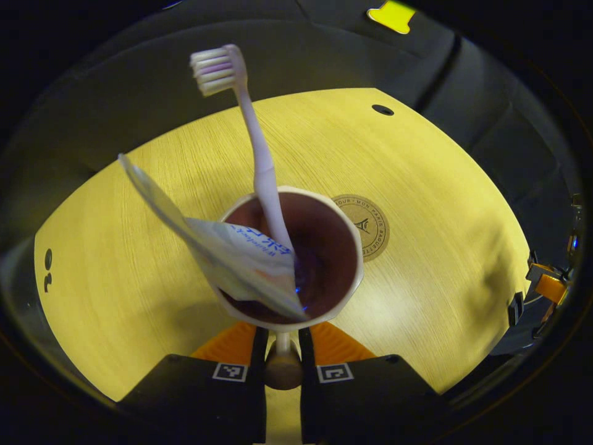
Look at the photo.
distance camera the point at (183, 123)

28.4 cm

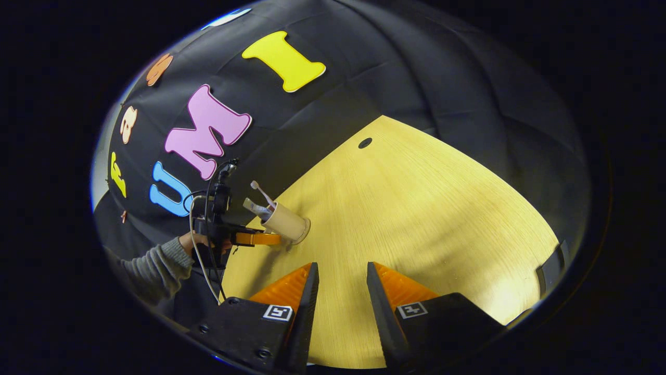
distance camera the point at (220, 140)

50.1 cm

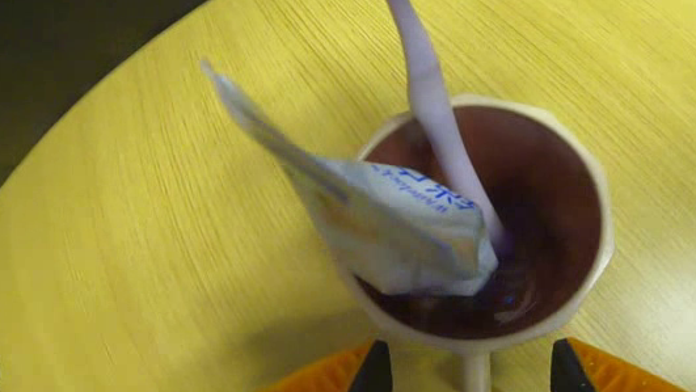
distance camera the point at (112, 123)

32.4 cm

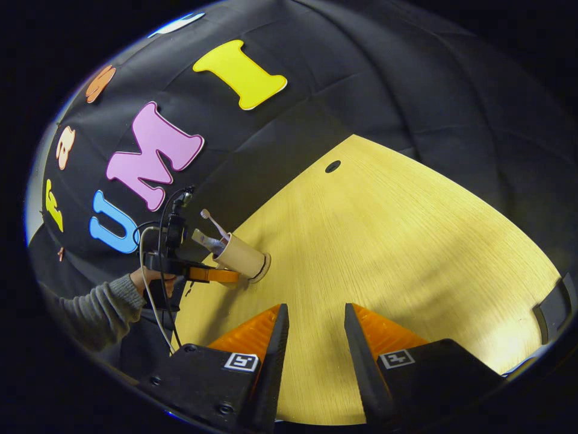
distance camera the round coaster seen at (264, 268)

41.1 cm

